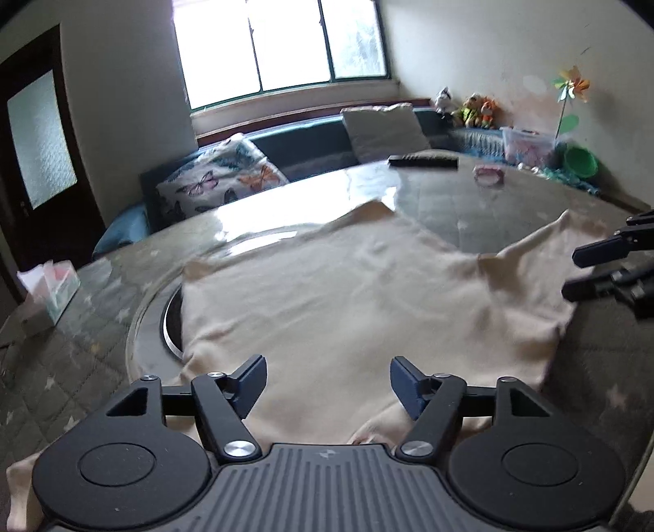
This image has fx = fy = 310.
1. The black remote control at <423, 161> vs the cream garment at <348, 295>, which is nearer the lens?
Closer: the cream garment
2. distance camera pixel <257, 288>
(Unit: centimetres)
About 29.7 centimetres from the camera.
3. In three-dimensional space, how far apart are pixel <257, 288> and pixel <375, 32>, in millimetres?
roughly 3274 millimetres
